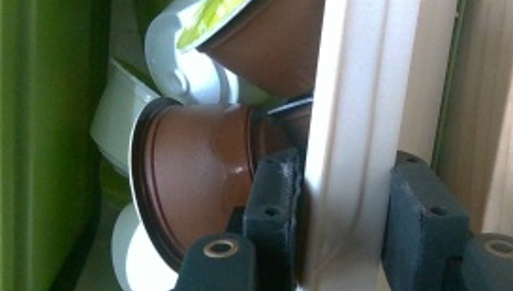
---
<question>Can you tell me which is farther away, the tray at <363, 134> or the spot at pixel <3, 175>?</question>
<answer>The spot at pixel <3, 175></answer>
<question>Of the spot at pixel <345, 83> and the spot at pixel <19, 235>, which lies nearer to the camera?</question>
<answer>The spot at pixel <345, 83></answer>
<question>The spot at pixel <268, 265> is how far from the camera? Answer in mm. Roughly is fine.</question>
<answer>74 millimeters</answer>
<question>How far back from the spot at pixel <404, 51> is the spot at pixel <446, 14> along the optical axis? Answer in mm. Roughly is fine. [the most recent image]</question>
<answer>32 millimeters</answer>
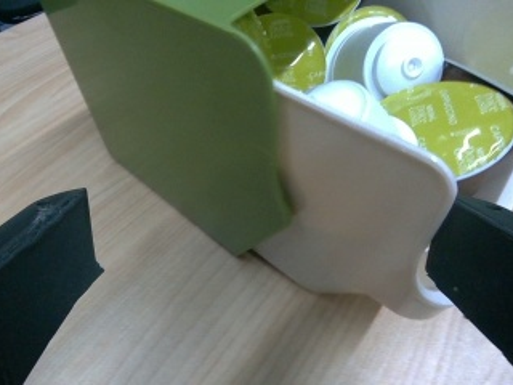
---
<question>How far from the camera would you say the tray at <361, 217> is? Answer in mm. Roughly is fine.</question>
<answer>98 millimeters</answer>
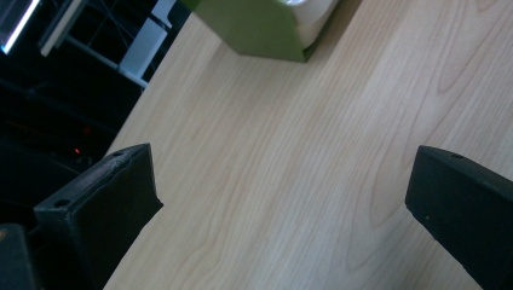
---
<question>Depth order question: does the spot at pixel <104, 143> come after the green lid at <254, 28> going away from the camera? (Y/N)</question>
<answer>Y</answer>
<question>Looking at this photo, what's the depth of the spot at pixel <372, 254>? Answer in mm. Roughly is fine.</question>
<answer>143 millimeters</answer>
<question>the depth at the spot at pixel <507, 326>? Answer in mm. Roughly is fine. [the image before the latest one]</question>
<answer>70 millimeters</answer>
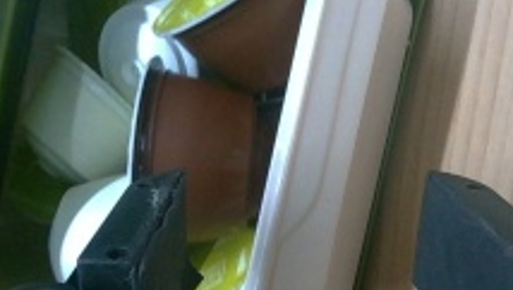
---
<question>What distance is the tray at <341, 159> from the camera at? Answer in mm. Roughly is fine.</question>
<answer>130 millimeters</answer>
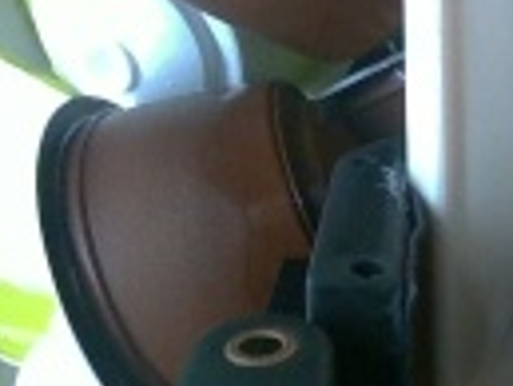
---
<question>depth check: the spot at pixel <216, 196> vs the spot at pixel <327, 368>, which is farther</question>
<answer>The spot at pixel <216, 196></answer>
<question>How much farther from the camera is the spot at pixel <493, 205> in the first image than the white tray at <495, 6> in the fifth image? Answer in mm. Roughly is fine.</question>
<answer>30 millimeters</answer>
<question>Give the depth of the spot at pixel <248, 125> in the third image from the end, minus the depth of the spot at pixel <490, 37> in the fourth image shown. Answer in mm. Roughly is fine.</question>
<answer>101 millimeters</answer>
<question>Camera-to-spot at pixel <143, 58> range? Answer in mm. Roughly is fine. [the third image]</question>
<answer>1740 millimeters</answer>
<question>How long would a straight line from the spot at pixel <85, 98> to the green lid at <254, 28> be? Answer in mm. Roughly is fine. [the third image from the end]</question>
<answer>1760 millimeters</answer>
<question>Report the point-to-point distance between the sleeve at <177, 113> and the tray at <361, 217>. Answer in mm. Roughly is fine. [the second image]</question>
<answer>78 millimeters</answer>
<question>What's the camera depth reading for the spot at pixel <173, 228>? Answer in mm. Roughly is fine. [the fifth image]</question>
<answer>101 millimeters</answer>
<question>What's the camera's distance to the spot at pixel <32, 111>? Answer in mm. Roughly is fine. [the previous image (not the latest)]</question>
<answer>167 millimeters</answer>
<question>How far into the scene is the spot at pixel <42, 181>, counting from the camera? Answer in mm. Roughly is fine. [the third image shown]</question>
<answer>1135 millimeters</answer>
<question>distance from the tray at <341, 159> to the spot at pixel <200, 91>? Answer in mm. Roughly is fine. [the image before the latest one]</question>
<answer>40 millimeters</answer>
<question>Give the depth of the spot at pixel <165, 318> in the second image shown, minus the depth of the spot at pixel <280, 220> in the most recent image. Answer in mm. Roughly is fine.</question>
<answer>74 millimeters</answer>
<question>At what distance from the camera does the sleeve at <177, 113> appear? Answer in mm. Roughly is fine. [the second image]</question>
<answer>133 millimeters</answer>
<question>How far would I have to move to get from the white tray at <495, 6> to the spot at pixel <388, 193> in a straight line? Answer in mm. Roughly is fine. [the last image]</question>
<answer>22 millimeters</answer>
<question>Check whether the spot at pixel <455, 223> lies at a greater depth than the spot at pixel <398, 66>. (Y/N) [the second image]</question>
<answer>N</answer>
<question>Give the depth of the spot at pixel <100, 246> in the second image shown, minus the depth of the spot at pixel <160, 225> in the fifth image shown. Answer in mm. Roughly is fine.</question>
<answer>91 millimeters</answer>
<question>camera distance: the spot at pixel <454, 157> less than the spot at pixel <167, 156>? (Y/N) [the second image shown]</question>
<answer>Y</answer>
